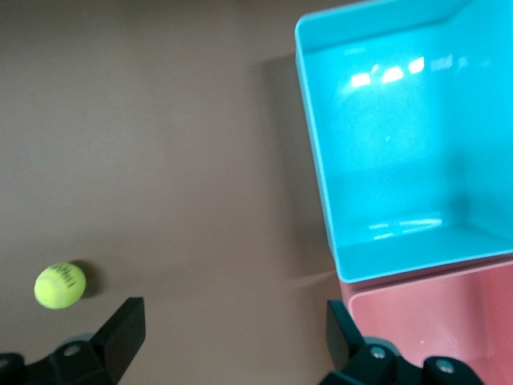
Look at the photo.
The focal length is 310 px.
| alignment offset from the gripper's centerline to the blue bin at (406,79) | 23 centimetres to the right / 19 centimetres up. |
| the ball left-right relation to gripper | Left. |
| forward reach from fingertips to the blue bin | 31 centimetres. |
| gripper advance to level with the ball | 29 centimetres. |
